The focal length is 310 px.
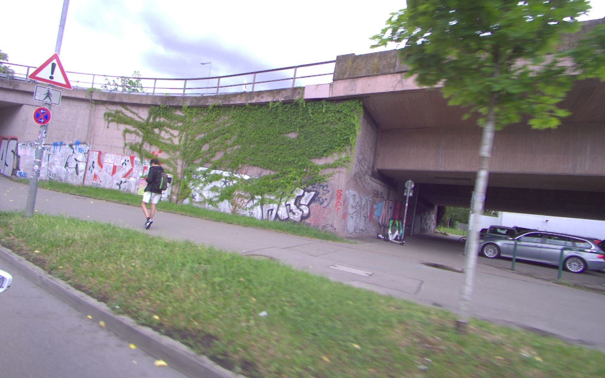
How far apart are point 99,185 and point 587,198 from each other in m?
30.9

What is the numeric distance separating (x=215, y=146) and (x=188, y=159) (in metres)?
1.87

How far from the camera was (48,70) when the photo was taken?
7.19 meters

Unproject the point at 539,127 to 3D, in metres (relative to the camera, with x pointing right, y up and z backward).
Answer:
(2.67, 0.76, -3.53)

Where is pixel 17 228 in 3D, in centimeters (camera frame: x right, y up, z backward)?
(-540, -57, -586)

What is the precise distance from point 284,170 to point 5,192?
1084 cm

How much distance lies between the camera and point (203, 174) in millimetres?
16257

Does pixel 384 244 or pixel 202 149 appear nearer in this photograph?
pixel 384 244

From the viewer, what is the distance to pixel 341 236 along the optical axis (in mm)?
12674

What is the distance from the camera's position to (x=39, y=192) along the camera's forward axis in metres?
14.0

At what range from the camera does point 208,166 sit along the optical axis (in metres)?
16.2

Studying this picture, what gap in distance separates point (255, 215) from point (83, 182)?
11604 millimetres

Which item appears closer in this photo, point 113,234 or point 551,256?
point 113,234

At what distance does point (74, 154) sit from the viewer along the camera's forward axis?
18560 millimetres

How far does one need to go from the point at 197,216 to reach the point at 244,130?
483cm

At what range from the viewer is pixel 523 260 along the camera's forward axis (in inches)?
548

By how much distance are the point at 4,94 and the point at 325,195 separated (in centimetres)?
2055

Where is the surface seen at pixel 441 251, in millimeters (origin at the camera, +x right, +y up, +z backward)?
(6044, -2301, -13684)

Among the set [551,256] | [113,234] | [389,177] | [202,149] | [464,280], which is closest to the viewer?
[113,234]

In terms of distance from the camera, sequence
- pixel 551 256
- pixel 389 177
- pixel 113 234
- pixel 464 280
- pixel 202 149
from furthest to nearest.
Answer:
pixel 389 177
pixel 202 149
pixel 551 256
pixel 464 280
pixel 113 234

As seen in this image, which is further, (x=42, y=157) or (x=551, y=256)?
(x=42, y=157)

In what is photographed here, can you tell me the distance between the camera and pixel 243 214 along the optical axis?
49.1 ft

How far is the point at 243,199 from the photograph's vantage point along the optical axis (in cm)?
1504
